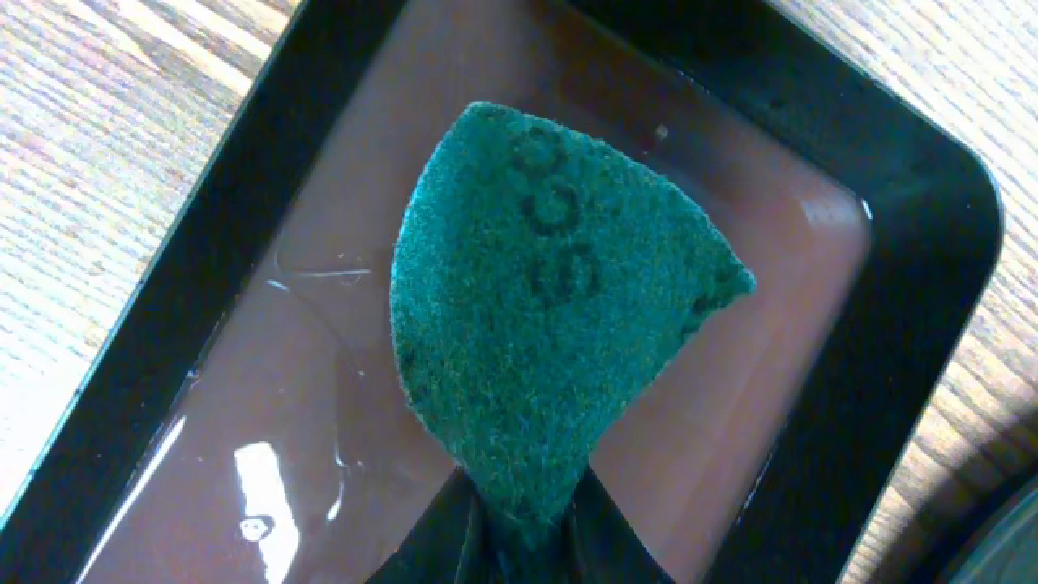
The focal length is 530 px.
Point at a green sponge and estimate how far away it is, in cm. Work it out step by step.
Pixel: (552, 325)
Endpoints: (423, 422), (638, 164)
Apparent span = sqrt((638 - 423)^2 + (422 - 164)^2) = 336 px
Actual span: about 5.1 cm
Depth = focal length * actual span / apparent span = 530 * 5.1 / 336 = 8.0 cm
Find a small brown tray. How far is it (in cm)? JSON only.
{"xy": [909, 193], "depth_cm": 16.4}
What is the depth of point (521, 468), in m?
0.073
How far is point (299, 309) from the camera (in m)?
0.151
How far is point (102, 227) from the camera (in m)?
0.143
